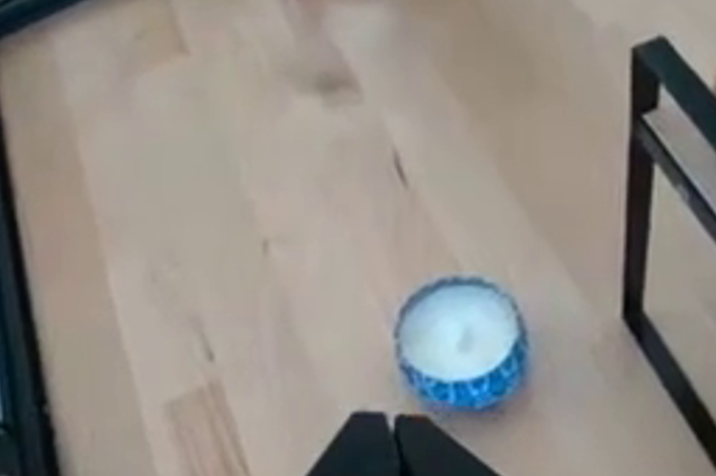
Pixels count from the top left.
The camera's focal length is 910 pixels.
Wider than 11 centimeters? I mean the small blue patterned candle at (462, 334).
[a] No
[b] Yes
[a] No
